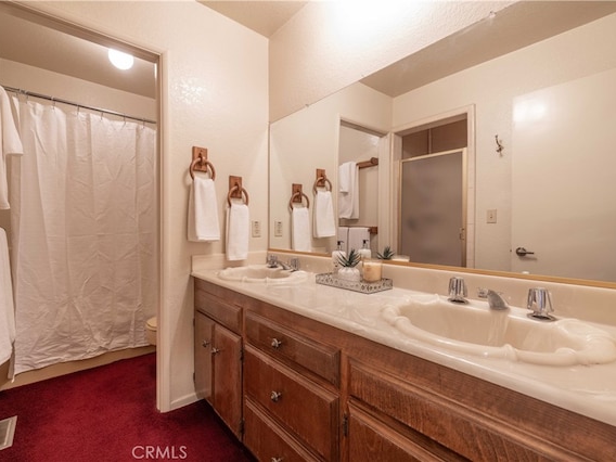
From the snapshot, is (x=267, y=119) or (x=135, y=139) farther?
(x=135, y=139)

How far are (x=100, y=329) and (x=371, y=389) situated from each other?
7.75ft

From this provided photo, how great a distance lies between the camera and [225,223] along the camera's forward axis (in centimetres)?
184

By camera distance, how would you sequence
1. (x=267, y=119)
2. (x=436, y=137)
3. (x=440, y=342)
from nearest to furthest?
(x=440, y=342), (x=436, y=137), (x=267, y=119)

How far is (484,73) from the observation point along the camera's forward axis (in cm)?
108

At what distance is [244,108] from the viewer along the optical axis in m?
1.93

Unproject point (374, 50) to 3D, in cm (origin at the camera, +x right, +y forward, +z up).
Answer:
(32, 141, 88)

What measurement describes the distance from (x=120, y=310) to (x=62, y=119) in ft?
4.93

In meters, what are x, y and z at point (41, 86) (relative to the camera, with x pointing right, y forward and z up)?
(-2.06, 2.24, 1.12)

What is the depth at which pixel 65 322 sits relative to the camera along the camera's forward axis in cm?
213

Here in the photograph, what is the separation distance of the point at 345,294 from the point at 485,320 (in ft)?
1.56

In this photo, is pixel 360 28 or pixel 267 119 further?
pixel 267 119

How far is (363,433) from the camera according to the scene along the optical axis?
77 centimetres

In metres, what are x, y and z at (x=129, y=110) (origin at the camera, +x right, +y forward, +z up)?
(-1.63, 2.65, 1.10)

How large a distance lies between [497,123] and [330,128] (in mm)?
866

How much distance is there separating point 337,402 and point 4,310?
67.8 inches

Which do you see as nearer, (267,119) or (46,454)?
(46,454)

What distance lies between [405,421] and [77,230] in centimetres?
252

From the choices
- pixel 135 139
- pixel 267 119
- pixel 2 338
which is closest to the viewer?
pixel 2 338

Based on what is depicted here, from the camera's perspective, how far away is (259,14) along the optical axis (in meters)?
1.82

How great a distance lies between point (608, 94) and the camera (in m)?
0.83

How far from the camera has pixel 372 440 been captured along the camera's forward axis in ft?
2.44

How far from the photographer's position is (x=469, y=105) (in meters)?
1.11
